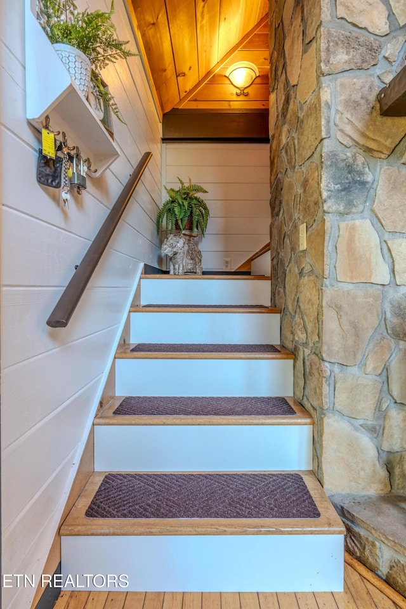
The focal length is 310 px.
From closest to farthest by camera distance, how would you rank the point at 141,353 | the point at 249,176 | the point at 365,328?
the point at 365,328, the point at 141,353, the point at 249,176

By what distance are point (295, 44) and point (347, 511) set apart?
209cm

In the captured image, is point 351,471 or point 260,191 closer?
point 351,471

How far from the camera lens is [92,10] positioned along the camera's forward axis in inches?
51.7

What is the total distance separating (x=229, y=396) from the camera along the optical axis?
1556 mm

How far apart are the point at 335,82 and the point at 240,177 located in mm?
2159

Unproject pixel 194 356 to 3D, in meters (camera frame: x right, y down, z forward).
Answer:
(-0.04, 0.26, 1.54)

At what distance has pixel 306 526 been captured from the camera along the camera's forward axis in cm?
101

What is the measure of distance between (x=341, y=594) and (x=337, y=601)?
0.11ft

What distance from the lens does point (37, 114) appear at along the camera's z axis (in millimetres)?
830

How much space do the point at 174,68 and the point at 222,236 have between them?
5.13 feet

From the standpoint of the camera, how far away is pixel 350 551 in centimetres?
115

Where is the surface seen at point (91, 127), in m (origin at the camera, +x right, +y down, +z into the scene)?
(-0.39, -0.61, 1.08)

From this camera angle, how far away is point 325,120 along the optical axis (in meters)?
1.23

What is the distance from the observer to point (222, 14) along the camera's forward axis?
2.66m

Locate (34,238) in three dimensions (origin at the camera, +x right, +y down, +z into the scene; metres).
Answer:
(-0.48, -0.19, 0.88)

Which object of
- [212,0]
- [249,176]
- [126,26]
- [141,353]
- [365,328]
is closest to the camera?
[365,328]

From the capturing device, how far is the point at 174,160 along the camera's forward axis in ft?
10.8

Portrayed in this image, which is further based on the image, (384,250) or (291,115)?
(291,115)

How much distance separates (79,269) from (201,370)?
0.78m

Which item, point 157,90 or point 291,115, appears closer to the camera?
point 291,115

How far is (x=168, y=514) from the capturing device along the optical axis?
1045 millimetres

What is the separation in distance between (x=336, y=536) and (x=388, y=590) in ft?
0.81
